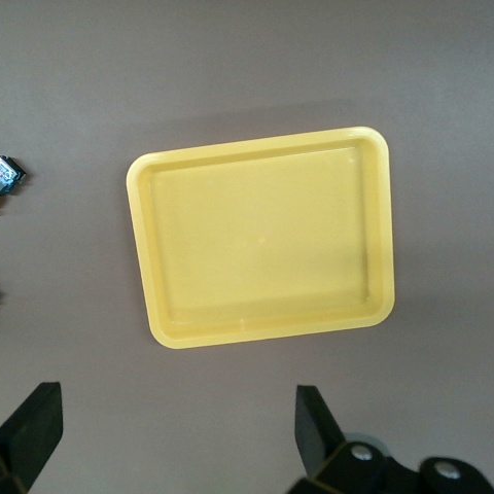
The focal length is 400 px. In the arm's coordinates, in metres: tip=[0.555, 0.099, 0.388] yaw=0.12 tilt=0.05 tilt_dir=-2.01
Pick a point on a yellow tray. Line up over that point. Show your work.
Yellow tray: at (262, 234)
Spot straight below the gripper: (206, 246)
Offset right in the picture ~ 0.078 m
Offset up in the picture ~ 0.017 m
Picture right, in the arm's axes = (cos(yaw), sin(yaw)) = (cos(0.12), sin(0.12)) = (0.993, 0.120)
Picture up, in the arm's axes = (-sin(yaw), cos(yaw)) = (-0.120, 0.993)
Move = offset right * picture right + offset up * picture up = 0.078 * (0.993, 0.120) + 0.017 * (-0.120, 0.993) = (0.075, 0.026) m
New position = tip + move = (0.555, 0.099) + (0.075, 0.026) = (0.630, 0.125) m
Distance to move = sqrt(0.075**2 + 0.026**2) = 0.079 m
Lined up already (within 0.02 m)? 0.079 >= 0.02, so no
